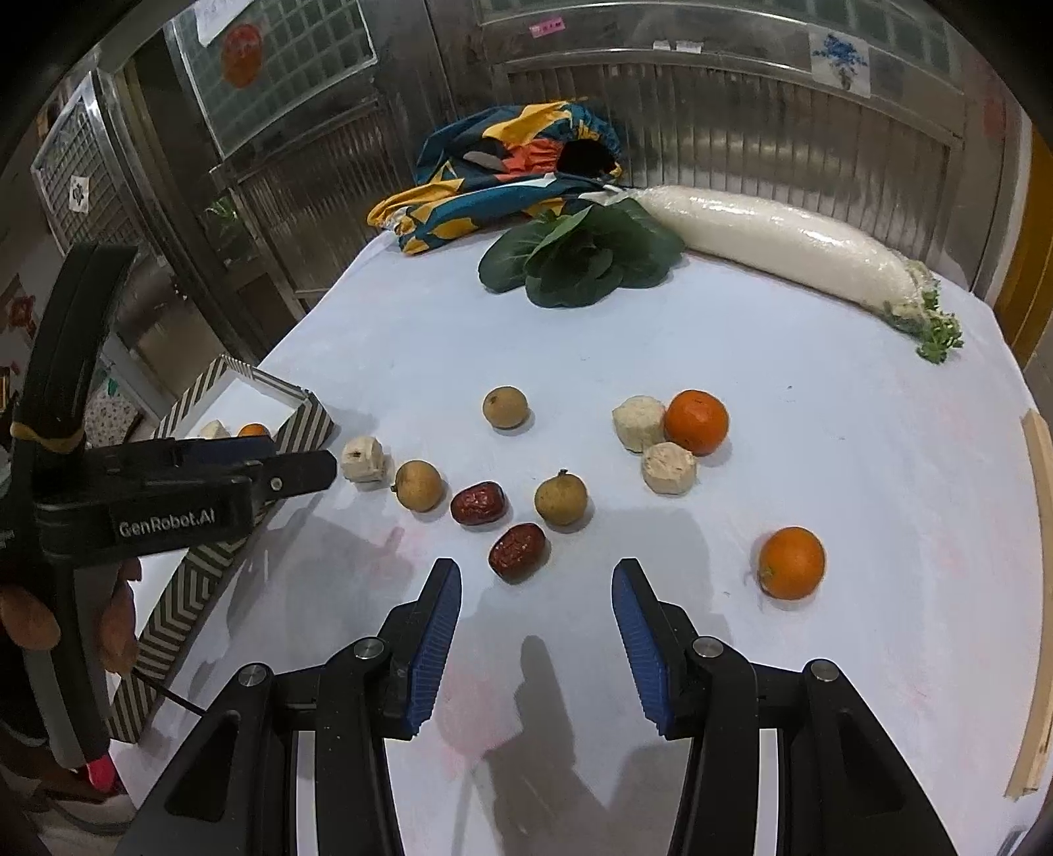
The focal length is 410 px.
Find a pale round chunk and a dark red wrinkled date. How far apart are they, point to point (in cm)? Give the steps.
Pale round chunk: at (667, 467), depth: about 18.8 cm
Dark red wrinkled date: at (480, 504), depth: about 19.6 cm
Gap in the image plane: about 9.2 cm
Depth gap = 19.6 - 18.8 = 0.8 cm
Straight-line distance = sqrt(gap in the image plane^2 + depth gap^2) = sqrt(9.2^2 + 0.8^2) = 9.2 cm
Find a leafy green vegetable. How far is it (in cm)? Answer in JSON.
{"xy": [568, 259], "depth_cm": 30.4}
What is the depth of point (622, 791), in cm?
12.4
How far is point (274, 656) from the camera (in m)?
0.180
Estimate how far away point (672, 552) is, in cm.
18.0
